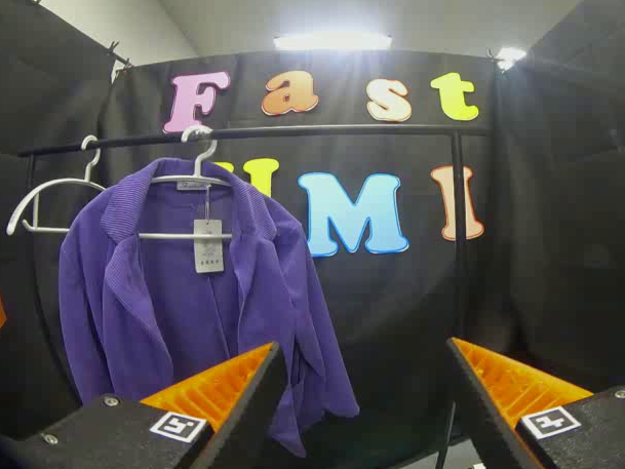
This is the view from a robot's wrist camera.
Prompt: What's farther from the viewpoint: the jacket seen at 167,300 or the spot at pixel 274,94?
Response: The spot at pixel 274,94

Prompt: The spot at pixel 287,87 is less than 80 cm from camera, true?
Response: No

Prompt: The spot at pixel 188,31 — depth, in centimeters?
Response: 230.6 cm

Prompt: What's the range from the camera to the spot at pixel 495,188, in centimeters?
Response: 105.5 cm

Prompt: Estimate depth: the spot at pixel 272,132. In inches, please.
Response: 18.8 in

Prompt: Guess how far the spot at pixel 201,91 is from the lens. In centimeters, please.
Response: 118.3 cm

